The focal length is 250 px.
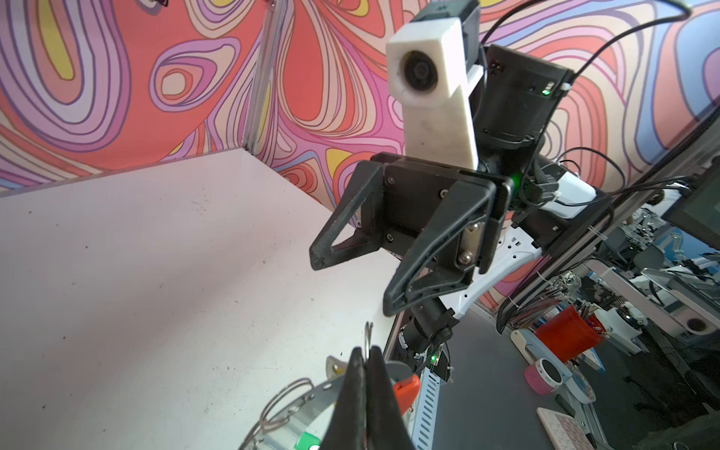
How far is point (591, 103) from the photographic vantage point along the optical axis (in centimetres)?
55.2

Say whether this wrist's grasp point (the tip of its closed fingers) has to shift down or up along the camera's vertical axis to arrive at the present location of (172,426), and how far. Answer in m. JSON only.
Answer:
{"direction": "down", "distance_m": 0.197}

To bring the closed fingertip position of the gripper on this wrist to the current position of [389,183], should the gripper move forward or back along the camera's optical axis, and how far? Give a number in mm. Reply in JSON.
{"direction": "forward", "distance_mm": 89}

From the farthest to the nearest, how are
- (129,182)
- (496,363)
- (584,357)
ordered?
(584,357)
(496,363)
(129,182)

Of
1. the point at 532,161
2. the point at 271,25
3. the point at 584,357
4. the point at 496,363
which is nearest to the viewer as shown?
the point at 532,161

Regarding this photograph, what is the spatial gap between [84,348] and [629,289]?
102.4 cm

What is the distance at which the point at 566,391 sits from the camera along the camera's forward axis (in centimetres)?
67.2

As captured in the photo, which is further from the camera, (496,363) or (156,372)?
(496,363)

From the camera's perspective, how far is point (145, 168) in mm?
647

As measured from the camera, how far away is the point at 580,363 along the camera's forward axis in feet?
2.674

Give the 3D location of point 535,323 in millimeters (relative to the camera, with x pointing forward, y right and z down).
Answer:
(796, 546, 304)

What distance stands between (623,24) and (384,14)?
49.7 cm

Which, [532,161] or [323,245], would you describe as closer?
[323,245]

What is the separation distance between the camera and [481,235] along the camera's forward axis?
14.9 centimetres

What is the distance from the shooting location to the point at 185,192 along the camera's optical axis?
624mm

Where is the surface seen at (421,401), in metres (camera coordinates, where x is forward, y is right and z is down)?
(0.491, 0.115, 0.328)

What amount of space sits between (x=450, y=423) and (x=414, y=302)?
19.54 inches

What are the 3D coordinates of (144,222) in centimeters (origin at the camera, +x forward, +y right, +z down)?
(51.8, -44.9, 0.3)

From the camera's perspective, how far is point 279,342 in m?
0.459

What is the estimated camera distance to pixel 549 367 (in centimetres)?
65.1

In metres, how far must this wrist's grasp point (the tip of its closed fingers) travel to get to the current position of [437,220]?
0.077

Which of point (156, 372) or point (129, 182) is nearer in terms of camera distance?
point (156, 372)

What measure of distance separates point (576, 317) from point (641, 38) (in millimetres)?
638

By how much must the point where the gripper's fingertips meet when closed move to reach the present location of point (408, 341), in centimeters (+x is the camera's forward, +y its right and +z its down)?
(41.2, 9.2, 17.5)

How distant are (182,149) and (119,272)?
422mm

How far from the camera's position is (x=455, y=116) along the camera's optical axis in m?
0.149

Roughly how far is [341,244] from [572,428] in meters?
0.772
